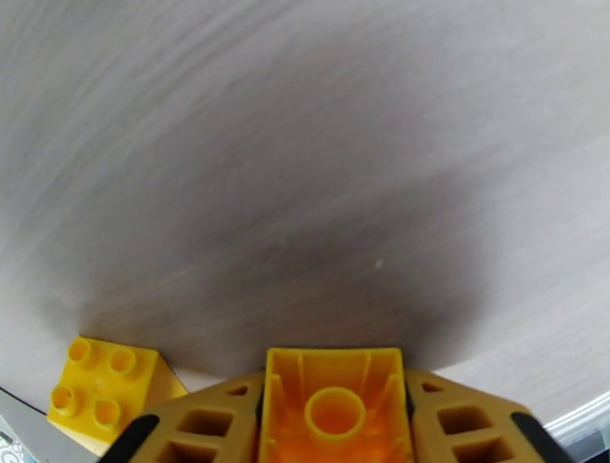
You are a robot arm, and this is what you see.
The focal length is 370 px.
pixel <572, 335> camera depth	8.4 centimeters
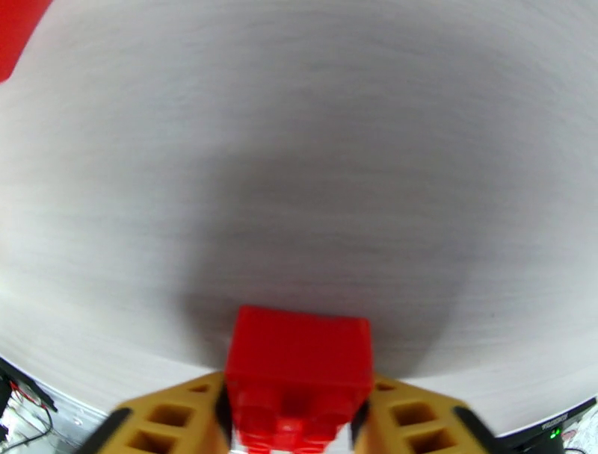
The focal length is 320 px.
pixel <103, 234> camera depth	6.4 centimeters
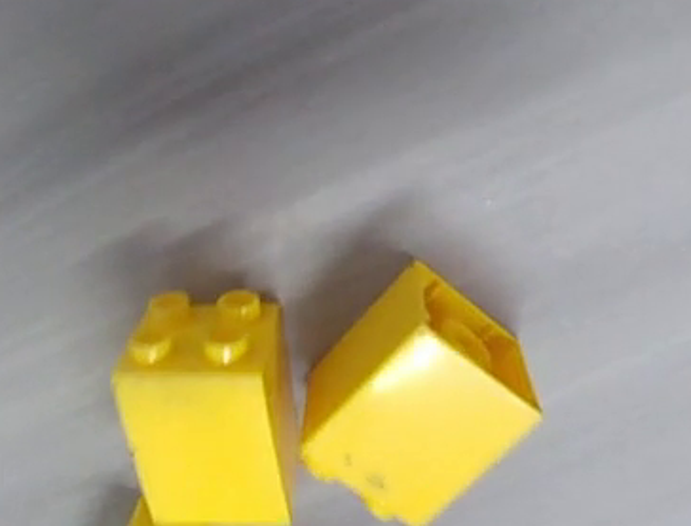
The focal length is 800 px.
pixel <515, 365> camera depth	15.9 centimeters
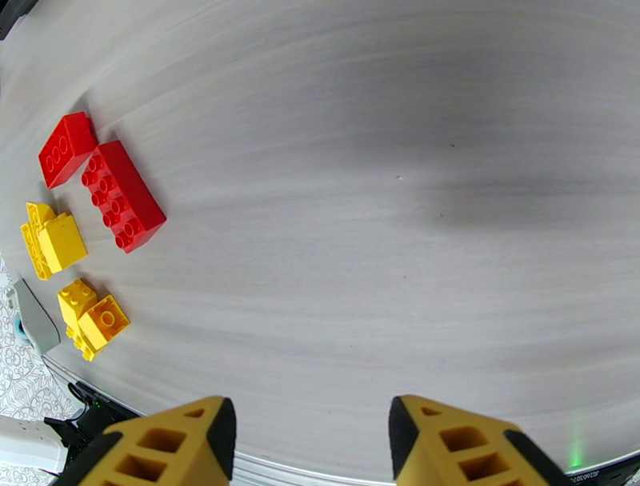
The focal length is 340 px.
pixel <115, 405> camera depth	37.1 centimeters
